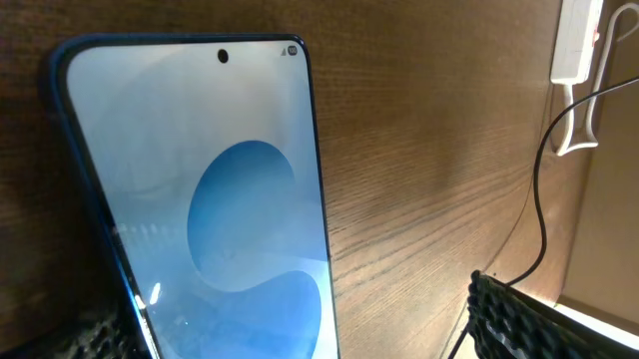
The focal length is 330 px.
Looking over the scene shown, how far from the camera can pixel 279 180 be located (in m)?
0.109

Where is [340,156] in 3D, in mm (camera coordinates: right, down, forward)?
(9, -11, 143)

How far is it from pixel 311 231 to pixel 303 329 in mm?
41

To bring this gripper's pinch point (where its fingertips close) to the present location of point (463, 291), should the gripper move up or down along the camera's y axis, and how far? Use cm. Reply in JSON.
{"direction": "down", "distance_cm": 6.4}

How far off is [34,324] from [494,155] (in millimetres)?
297

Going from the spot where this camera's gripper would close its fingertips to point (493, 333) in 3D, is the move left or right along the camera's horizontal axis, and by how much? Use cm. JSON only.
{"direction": "right", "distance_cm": 4.6}

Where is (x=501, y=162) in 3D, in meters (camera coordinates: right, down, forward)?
(0.162, -0.016, 0.288)

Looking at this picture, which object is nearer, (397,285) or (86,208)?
(86,208)

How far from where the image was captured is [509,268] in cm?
37.5

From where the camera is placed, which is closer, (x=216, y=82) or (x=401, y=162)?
(x=216, y=82)

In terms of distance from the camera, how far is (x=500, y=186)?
29.8 cm

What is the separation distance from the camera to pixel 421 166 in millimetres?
192

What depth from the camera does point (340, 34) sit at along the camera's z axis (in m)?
0.130

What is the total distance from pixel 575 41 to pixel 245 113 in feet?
1.259

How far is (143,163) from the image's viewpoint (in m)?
0.078

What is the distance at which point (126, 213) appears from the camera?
0.077 metres

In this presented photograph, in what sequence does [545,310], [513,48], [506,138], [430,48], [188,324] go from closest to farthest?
[545,310], [188,324], [430,48], [513,48], [506,138]

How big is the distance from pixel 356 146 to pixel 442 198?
101 mm

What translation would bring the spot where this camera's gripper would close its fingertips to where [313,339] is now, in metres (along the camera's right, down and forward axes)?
(-0.002, 0.033, 0.040)

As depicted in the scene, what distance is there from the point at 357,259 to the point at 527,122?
0.262 meters

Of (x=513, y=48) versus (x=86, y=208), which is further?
(x=513, y=48)

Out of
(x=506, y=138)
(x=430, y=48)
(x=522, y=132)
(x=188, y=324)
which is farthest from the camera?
(x=522, y=132)

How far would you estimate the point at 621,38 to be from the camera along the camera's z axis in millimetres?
628

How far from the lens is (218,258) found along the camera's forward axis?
97 millimetres

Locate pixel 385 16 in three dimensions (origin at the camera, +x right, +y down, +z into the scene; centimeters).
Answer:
(3.0, -7.4, 14.6)

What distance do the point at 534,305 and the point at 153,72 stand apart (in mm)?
104

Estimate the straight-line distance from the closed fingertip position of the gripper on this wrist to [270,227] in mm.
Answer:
28
